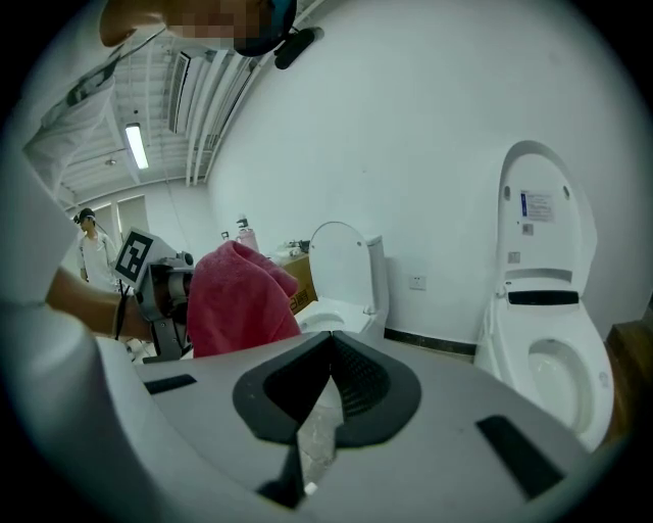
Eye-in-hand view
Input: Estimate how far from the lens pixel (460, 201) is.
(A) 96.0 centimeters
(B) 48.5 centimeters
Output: (B)
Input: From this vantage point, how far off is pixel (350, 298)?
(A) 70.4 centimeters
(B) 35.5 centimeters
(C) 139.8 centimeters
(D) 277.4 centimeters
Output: (A)
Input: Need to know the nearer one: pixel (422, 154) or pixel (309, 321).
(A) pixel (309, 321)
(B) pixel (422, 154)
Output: (B)
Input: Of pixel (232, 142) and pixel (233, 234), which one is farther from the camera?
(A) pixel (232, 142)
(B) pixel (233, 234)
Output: (B)
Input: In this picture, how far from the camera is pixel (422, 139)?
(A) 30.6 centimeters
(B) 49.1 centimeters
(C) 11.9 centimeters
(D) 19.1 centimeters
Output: (B)
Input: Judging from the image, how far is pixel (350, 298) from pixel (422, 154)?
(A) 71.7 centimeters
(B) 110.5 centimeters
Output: (A)
